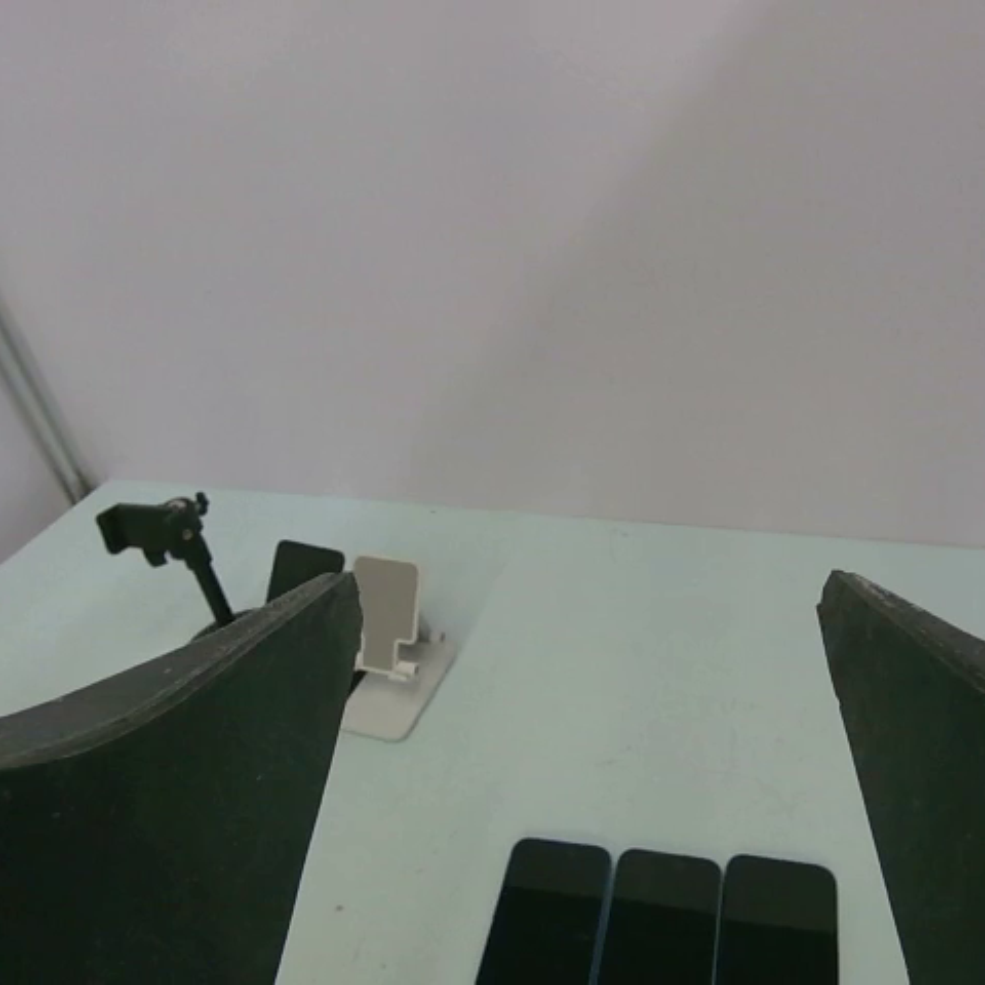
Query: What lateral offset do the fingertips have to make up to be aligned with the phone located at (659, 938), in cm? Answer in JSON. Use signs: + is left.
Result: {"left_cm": -4.2}
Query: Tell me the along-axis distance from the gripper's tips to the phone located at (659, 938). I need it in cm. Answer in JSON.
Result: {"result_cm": 1.9}
